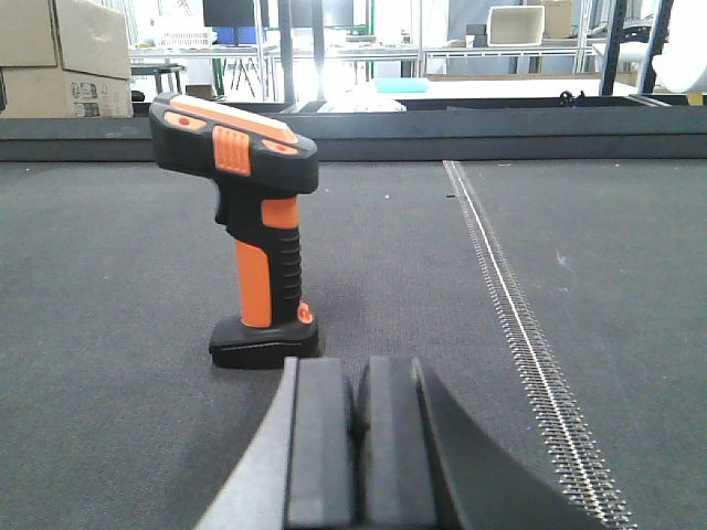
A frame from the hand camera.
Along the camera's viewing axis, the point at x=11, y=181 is 89.5 centimetres out.
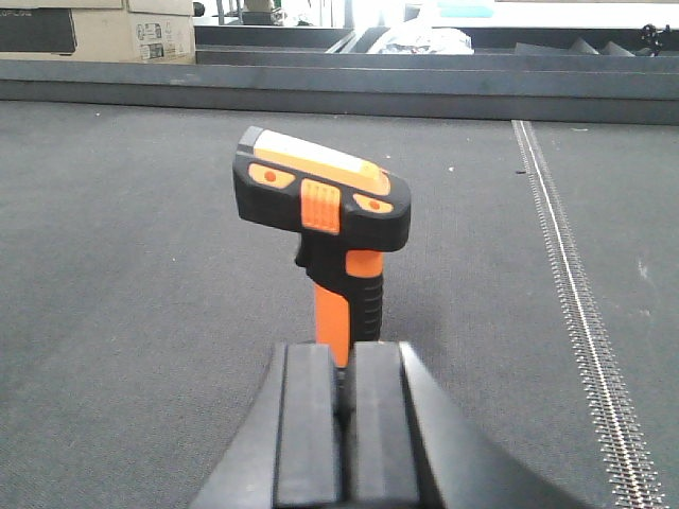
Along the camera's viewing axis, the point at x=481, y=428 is 35.0 centimetres out.
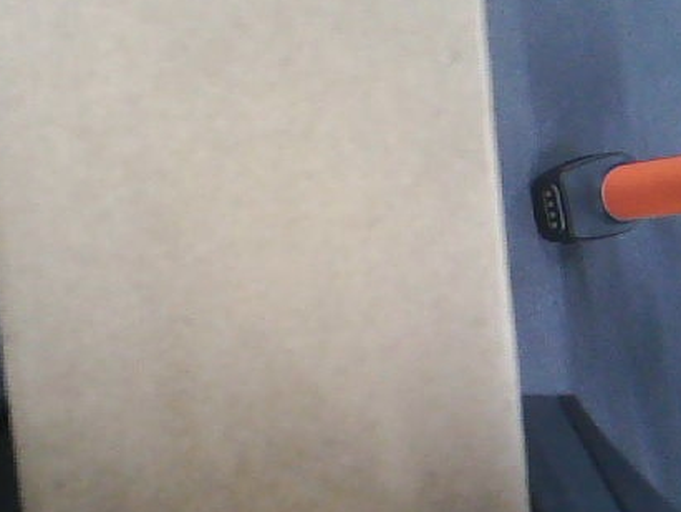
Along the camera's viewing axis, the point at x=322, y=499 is 7.4 centimetres out.
